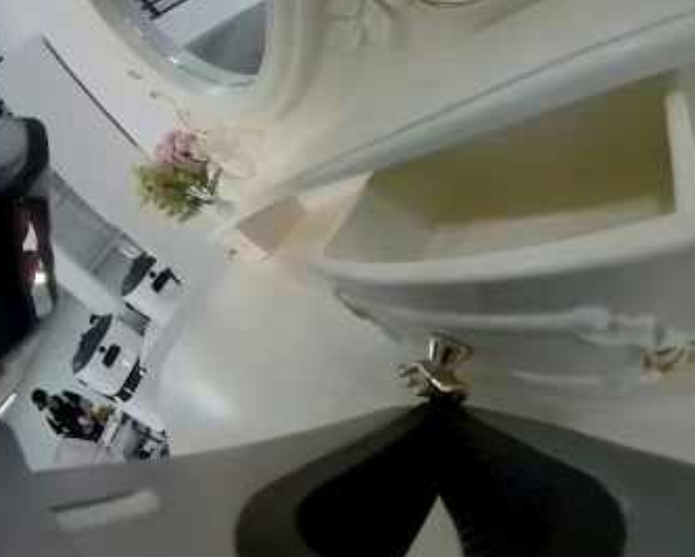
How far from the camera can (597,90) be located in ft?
0.172

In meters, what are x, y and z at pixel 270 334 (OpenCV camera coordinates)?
(-0.084, 0.061, 0.352)

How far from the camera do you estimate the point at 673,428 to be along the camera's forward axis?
5.8 centimetres

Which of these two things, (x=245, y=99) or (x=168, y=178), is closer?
(x=245, y=99)

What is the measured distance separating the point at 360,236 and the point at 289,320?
20.6 cm

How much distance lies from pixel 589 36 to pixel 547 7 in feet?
0.371

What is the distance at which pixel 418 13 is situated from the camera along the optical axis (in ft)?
0.565

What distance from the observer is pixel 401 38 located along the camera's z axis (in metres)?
0.197

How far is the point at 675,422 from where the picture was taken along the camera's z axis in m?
0.061

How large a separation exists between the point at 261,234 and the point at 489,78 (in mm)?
485

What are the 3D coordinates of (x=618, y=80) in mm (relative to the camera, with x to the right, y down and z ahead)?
(61, -47, 47)

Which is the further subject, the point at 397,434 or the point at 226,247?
the point at 226,247

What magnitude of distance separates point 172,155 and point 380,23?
57.8 cm

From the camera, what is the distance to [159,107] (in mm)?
561

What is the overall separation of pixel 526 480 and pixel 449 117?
0.104 m

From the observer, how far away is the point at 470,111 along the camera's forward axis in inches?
3.13

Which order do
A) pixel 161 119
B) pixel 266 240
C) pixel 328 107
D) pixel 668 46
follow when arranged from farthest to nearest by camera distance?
pixel 161 119
pixel 266 240
pixel 328 107
pixel 668 46

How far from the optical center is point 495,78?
0.073 meters

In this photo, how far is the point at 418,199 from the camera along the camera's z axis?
172mm

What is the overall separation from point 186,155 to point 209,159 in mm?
48

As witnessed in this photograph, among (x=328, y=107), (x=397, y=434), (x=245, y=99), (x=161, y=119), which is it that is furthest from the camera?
(x=161, y=119)

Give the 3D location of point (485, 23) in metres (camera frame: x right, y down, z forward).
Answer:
(0.078, -0.164, 0.152)
